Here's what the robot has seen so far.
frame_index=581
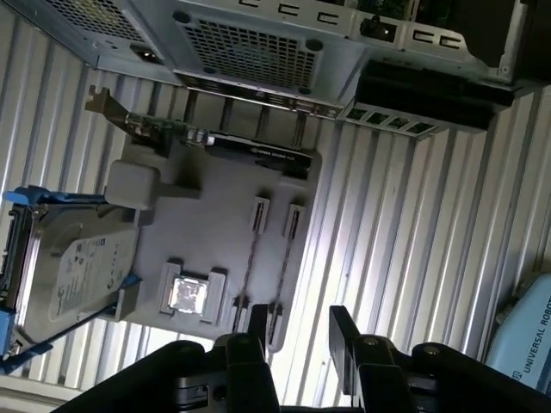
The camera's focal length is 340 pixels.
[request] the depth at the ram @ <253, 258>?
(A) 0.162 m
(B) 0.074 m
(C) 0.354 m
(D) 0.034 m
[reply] (C)
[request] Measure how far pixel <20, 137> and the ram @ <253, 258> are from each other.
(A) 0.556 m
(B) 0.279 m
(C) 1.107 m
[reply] (B)
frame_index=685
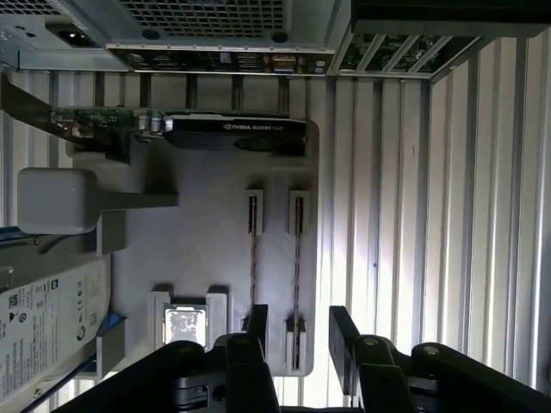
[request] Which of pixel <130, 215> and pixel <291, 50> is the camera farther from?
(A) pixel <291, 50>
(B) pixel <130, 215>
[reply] (B)
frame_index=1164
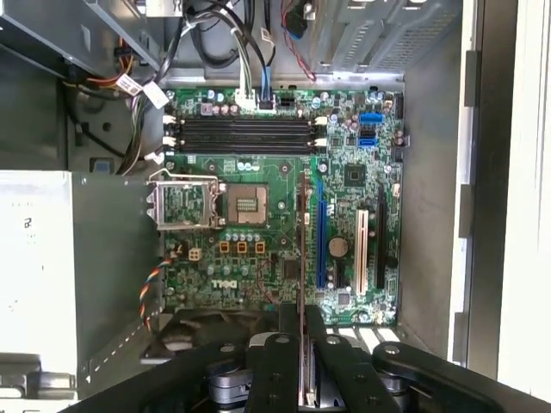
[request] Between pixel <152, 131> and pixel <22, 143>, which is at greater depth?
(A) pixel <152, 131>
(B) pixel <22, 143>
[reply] (A)
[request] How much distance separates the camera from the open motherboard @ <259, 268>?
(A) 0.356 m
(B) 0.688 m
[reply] (A)
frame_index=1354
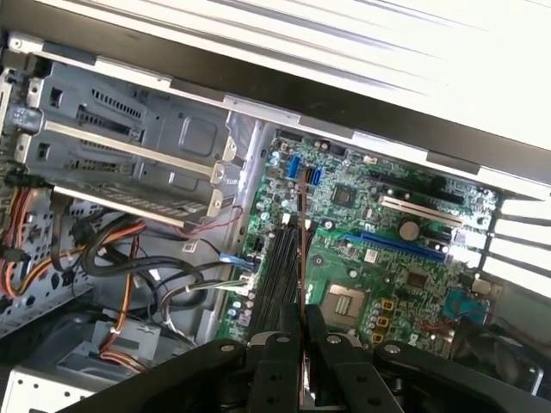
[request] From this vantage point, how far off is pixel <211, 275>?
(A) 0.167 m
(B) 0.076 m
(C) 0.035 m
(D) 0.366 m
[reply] (D)
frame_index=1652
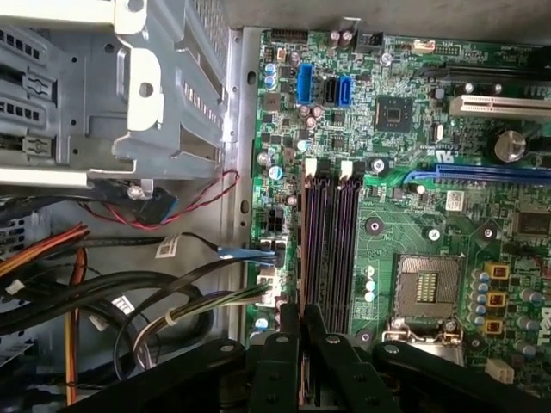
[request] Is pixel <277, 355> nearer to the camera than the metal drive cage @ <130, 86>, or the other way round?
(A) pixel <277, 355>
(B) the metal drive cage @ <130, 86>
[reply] (B)
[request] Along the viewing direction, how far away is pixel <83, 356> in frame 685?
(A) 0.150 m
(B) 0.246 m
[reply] (B)
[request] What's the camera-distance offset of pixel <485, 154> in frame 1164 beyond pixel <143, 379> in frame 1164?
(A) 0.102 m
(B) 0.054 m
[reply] (A)
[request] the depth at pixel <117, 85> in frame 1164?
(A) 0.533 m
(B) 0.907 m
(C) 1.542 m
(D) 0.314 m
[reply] (D)
